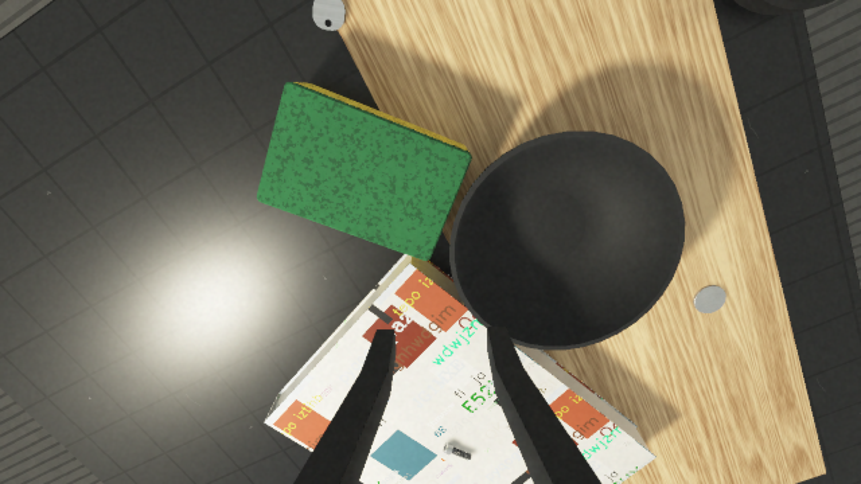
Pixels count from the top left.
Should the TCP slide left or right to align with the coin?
That's right.

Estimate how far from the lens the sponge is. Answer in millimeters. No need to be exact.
237 millimetres.

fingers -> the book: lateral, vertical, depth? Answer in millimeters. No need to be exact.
The book is 7 millimetres to the right, 130 millimetres down and 116 millimetres forward.

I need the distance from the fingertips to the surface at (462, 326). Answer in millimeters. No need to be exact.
That's about 141 millimetres.

